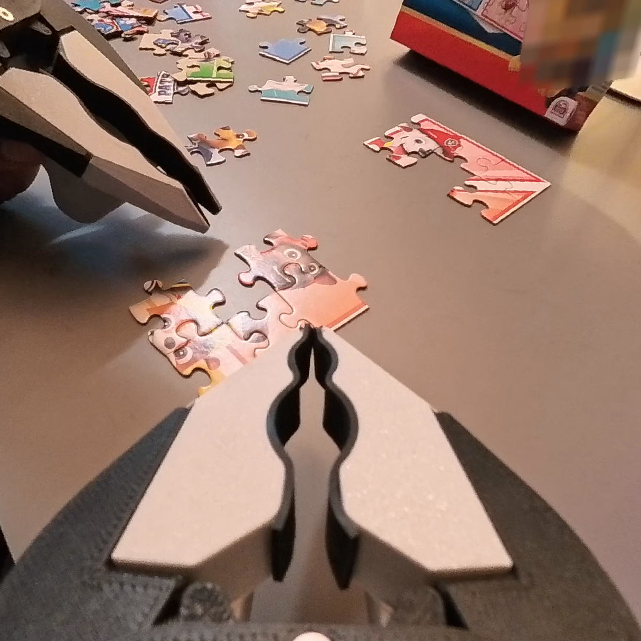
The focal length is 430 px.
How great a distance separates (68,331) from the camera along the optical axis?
209 mm

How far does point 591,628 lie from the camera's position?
5.3 cm

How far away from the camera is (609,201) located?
0.30 meters

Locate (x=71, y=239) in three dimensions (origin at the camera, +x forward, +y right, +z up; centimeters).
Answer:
(25.0, -14.4, 4.5)

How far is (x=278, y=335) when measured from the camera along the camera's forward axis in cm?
21.4

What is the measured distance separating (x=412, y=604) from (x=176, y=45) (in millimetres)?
478

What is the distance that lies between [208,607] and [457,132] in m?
0.36

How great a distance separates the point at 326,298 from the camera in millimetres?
232

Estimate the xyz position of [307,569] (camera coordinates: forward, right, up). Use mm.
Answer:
(146, -5, -92)

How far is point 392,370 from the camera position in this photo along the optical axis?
204 millimetres

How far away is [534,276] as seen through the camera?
0.822 feet

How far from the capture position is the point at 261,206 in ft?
0.91

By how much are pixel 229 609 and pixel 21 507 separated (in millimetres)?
148

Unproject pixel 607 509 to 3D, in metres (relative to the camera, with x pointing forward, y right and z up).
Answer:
(0.166, 0.116, -0.078)

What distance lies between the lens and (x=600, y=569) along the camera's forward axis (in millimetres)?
60
